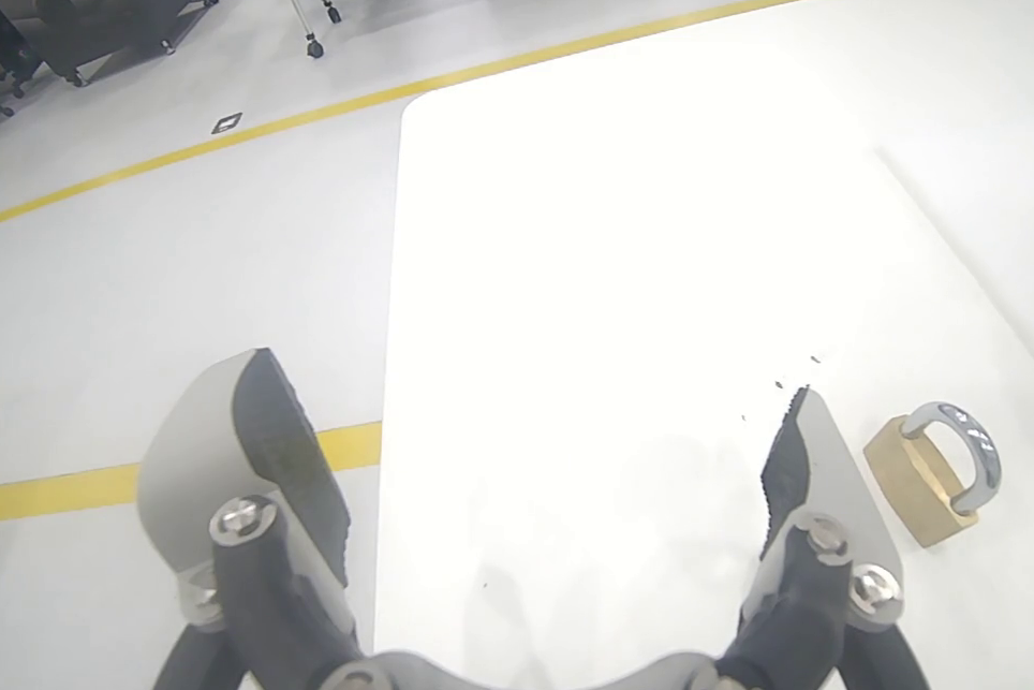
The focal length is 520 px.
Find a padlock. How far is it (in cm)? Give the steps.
Position in the image: (920, 487)
Edges: (909, 414), (970, 526)
Size in pixels = √((970 - 909)² + (526 - 414)²) = 128 px
Physical size ≈ 4.4 cm
Distance = focal length × physical size / size in pixels = 520 × 4.4 / 128 = 17.9 cm
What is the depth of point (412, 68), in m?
1.982
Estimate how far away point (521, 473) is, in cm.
24.9
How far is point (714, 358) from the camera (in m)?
0.262
